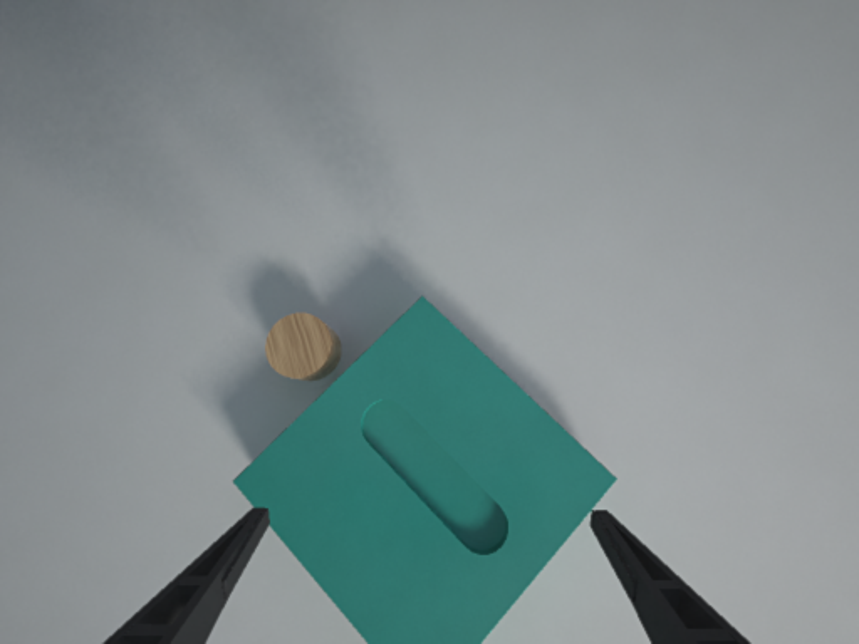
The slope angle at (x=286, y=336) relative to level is 0°.
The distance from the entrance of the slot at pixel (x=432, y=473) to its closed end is 0.007 m.
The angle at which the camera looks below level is 77°.
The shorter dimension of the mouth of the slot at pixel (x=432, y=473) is 0.023 m.
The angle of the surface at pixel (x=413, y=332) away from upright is 90°.
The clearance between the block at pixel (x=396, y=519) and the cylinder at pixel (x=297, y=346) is 0.011 m.
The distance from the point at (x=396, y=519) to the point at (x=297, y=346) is 0.094 m.
